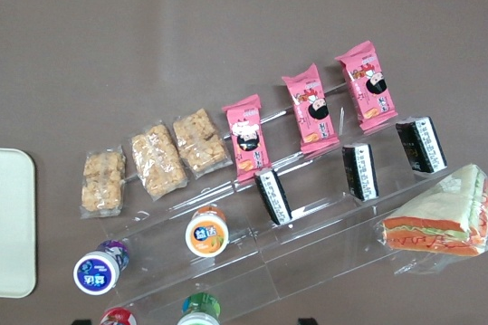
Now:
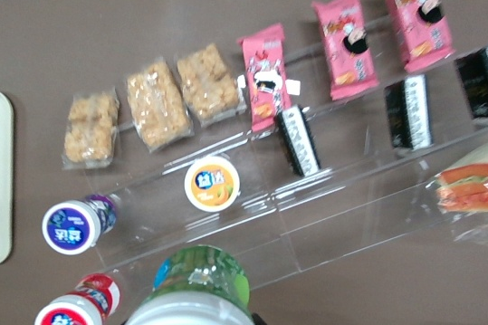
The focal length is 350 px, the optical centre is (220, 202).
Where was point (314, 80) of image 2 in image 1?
[287, 134]
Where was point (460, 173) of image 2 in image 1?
[396, 222]
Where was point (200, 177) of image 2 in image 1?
[197, 232]
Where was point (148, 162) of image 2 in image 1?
[152, 207]
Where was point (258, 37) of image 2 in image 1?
[239, 107]
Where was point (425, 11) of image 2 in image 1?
[373, 83]
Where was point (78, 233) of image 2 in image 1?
[102, 277]
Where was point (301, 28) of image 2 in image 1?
[275, 90]
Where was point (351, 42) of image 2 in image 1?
[315, 108]
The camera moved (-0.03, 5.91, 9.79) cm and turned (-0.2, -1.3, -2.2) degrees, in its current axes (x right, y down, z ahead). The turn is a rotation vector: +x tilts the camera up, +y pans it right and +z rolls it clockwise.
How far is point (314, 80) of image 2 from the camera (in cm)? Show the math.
Match in image 1: (287, 134)
Lens distortion: small
Without the rotation = (287, 134) rotated by (0.2, 1.3, 2.2) degrees = (298, 135)
Parallax in y = 135 - 80 = 55 px
Pixels from centre = 135 - 202 = -67 px
Depth = (focal length * move down - pixels from centre * move ahead) / parallax = (350 * 5.91 - (-67) * 9.79) / 55 = (2068.5 - (-655.93)) / 55 = 2724.43 / 55 = 49.5 cm
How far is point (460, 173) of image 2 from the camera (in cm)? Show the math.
Match in image 1: (396, 222)
Lens distortion: small
Without the rotation = (396, 222) rotated by (0.2, 1.3, 2.2) degrees = (405, 228)
Parallax in x = 405 - 460 = -55 px
Pixels from centre = 405 - 220 = 185 px
Depth = (focal length * move right - pixels from centre * move ahead) / parallax = (350 * (-0.03) - 185 * 9.79) / (-55) = (-10.5 - 1811.15) / (-55) = -1821.65 / (-55) = 33.1 cm
